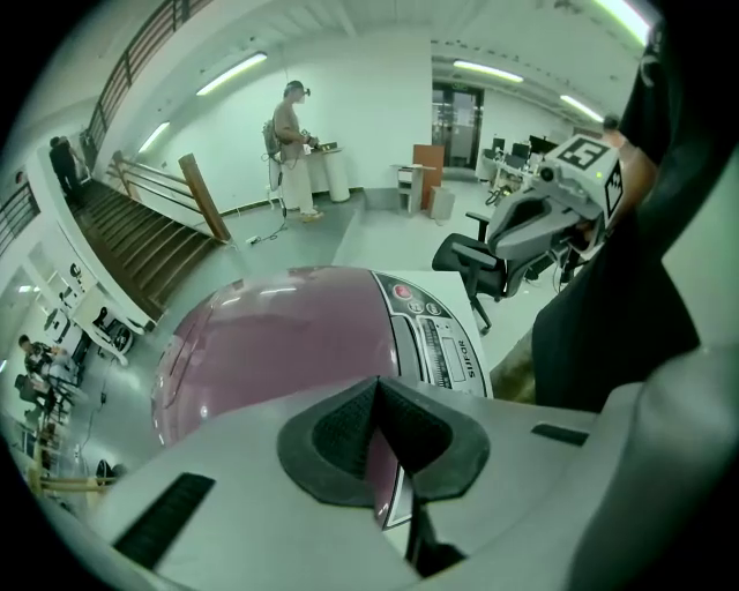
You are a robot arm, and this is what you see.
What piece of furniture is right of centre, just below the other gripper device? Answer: It is a black office chair with armrests.
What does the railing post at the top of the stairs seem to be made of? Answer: It seems to be made of brown wood.
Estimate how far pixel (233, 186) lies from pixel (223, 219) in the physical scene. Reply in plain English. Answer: The distance of pixel (223, 219) from pixel (233, 186) is about 0.69 meters.
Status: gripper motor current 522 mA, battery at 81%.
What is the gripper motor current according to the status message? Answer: The gripper motor current is 522 mA.
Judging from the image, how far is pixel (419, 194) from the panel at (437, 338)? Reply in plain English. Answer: In the real scene, pixel (419, 194) and the panel at (437, 338) are separated by 2.70 meters, point to point.
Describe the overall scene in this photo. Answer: This is a fisheye view of a bright indoor workspace with white walls, strip lights and a staircase on the left. A shiny purplish appliance with a button panel sits close to the camera, in front of the gripper. Several people are around the room, including one standing at a small table by the far wall.
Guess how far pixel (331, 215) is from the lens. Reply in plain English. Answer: The range from the camera to pixel (331, 215) is 2.07 meters.
